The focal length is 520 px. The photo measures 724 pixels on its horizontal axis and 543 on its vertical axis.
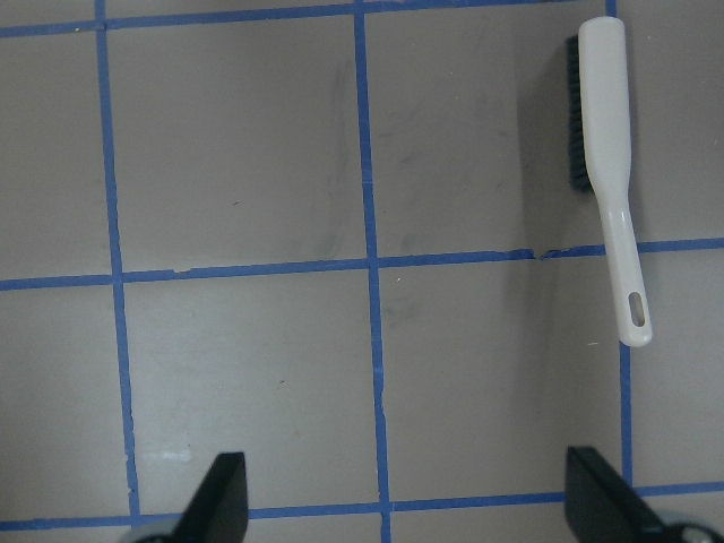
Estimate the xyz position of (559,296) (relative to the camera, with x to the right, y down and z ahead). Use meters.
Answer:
(0.183, 0.028, 0.501)

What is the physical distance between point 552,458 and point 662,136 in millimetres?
326

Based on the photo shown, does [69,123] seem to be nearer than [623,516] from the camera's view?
No

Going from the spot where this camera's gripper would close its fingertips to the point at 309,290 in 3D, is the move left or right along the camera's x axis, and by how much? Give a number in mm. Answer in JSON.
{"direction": "left", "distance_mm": 68}

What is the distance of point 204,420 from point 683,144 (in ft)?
1.738

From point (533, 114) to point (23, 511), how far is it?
630 millimetres

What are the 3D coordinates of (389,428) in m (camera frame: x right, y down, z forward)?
(0.020, 0.156, 0.508)

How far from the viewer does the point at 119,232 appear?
0.498 meters

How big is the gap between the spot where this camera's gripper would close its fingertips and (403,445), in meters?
0.367

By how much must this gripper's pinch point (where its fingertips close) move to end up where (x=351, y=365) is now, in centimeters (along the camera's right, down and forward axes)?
(-2.8, 3.5, 34.5)

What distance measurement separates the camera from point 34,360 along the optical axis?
1.656 feet

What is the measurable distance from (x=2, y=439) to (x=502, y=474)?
49.1 centimetres

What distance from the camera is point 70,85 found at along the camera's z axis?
49.0cm

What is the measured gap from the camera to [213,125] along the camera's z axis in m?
0.493

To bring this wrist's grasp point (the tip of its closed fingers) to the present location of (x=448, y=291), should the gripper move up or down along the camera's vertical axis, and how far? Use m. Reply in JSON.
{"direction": "up", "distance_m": 0.038}

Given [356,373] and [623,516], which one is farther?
[356,373]

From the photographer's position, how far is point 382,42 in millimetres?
489

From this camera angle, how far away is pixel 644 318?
1.355 feet

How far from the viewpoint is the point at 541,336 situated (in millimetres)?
503

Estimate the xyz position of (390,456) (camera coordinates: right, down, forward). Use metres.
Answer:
(0.021, 0.184, 0.509)

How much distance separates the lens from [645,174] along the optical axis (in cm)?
49.5

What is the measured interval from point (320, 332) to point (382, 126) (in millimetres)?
205

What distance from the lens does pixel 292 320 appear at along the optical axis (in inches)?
19.79

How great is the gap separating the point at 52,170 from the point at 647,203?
0.566 metres
